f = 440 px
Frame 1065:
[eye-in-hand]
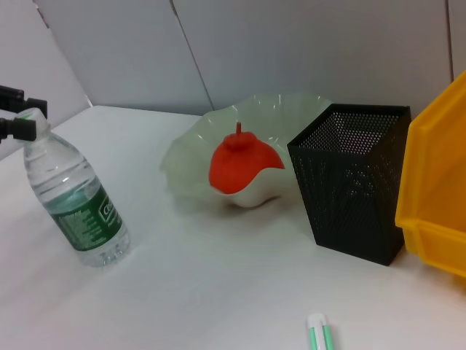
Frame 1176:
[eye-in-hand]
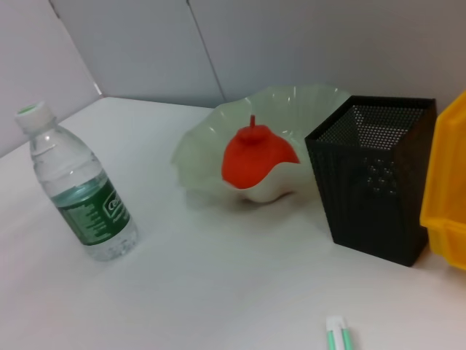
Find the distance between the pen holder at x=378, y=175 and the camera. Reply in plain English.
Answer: Relative to the camera, the pen holder at x=378, y=175 sits at a depth of 12.3 inches.
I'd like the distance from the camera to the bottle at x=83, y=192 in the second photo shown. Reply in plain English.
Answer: Seen from the camera, the bottle at x=83, y=192 in the second photo shown lies at a depth of 17.1 inches.
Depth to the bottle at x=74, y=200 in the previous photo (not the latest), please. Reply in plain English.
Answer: The bottle at x=74, y=200 in the previous photo (not the latest) appears at a camera distance of 17.6 inches.
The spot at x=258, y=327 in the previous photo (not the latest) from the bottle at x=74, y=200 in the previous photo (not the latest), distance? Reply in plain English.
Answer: The straight-line distance between the spot at x=258, y=327 in the previous photo (not the latest) and the bottle at x=74, y=200 in the previous photo (not the latest) is 8.8 inches.
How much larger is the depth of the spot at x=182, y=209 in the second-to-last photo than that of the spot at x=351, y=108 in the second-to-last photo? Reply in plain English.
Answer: Depth-wise, the spot at x=182, y=209 in the second-to-last photo exceeds the spot at x=351, y=108 in the second-to-last photo by 5.9 inches.
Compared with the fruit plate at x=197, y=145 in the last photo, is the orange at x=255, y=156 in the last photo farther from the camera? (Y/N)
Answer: N.
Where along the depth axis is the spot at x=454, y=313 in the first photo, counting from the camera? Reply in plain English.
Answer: Measured from the camera, the spot at x=454, y=313 in the first photo is 12.2 inches away.
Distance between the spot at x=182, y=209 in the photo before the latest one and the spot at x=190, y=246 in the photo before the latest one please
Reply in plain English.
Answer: A string stretched from the spot at x=182, y=209 in the photo before the latest one to the spot at x=190, y=246 in the photo before the latest one would measure 2.9 inches.
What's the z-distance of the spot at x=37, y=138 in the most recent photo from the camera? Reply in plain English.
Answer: The estimated depth of the spot at x=37, y=138 in the most recent photo from the camera is 16.3 inches.
